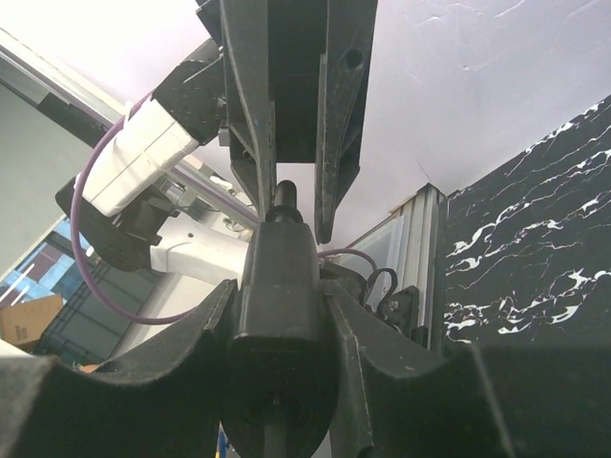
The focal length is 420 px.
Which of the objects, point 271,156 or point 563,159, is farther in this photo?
point 563,159

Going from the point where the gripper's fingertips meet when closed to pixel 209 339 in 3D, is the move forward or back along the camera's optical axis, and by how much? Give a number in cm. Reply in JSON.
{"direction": "back", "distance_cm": 5.7}

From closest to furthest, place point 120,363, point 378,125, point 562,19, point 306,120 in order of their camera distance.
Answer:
point 120,363 → point 306,120 → point 562,19 → point 378,125

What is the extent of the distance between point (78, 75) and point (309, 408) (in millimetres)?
830

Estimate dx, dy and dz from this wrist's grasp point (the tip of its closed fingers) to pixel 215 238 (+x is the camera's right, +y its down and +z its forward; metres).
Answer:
(-0.097, -0.010, 0.331)

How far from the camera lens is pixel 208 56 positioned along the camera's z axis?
0.300 metres

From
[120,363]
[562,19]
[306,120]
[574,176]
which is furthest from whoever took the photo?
[562,19]

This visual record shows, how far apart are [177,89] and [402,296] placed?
0.414m

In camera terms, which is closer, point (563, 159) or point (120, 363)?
point (120, 363)

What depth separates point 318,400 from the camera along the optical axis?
0.307 feet

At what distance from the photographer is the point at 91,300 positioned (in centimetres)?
216.8

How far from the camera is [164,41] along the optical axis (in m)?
0.650

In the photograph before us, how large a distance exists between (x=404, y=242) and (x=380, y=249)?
62 mm

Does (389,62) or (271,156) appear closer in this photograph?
(271,156)

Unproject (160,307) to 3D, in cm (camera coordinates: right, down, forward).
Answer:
(-83.4, 45.3, 233.4)

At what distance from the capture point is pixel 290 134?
20.1cm

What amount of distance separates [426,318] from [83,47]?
70.5cm

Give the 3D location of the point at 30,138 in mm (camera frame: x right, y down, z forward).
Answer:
(-1836, -601, 2652)

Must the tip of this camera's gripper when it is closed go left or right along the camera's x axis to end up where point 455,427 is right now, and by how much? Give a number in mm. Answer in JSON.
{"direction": "right", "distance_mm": 26}

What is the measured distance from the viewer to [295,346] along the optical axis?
0.296 ft

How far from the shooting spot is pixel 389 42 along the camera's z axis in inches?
23.08

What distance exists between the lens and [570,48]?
538mm

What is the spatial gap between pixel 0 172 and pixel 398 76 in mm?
2756

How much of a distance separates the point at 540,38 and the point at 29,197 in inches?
110.68

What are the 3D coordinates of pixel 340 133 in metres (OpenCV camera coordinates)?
(0.015, -0.041, 0.179)

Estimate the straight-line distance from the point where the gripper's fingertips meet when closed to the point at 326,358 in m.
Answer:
0.058

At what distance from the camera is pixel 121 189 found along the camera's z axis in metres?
0.406
